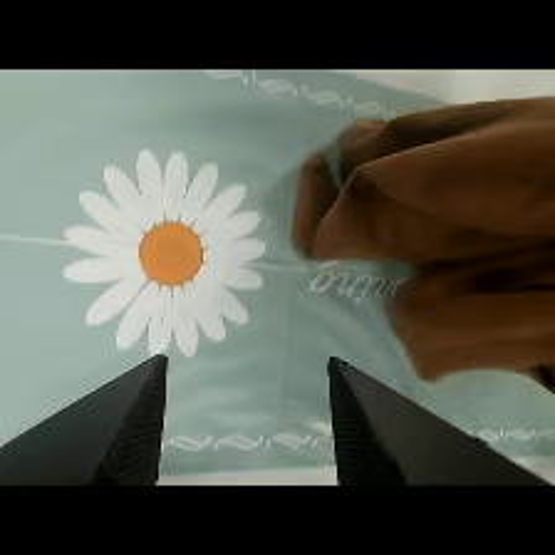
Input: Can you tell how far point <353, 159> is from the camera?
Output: Estimated at 0.387 m.
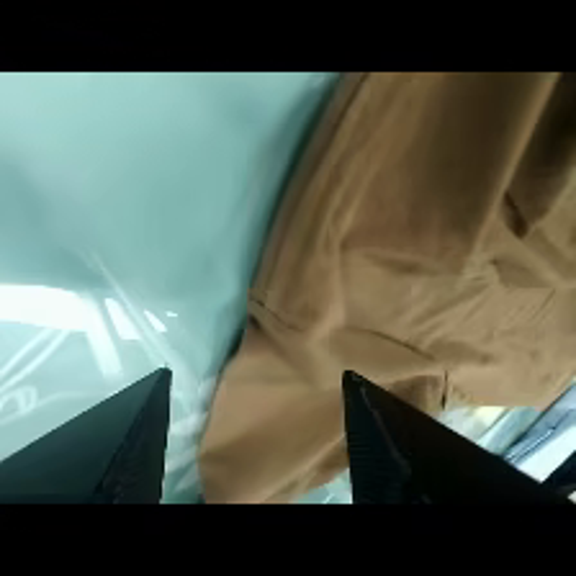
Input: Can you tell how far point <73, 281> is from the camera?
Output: Estimated at 0.159 m.
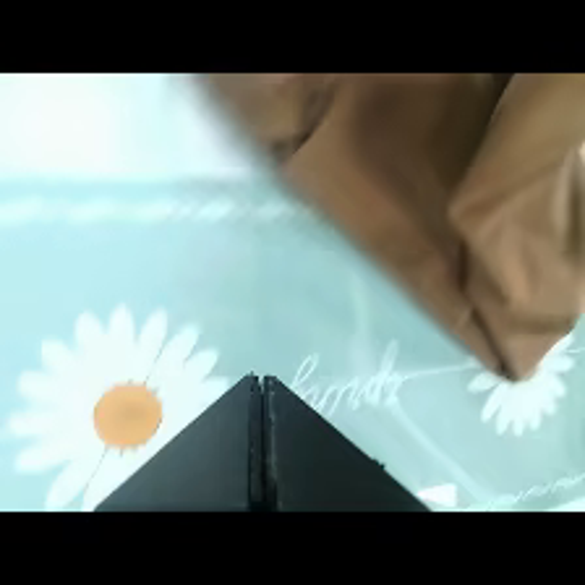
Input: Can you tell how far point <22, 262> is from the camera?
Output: Estimated at 0.306 m.
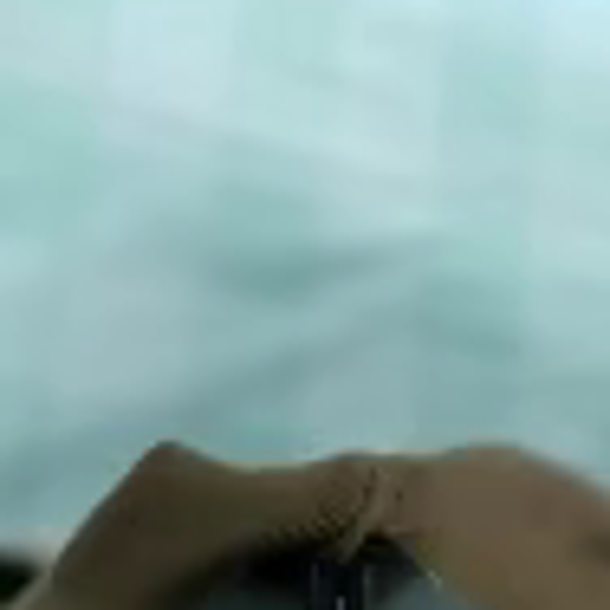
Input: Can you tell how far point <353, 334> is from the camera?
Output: Estimated at 0.487 m.
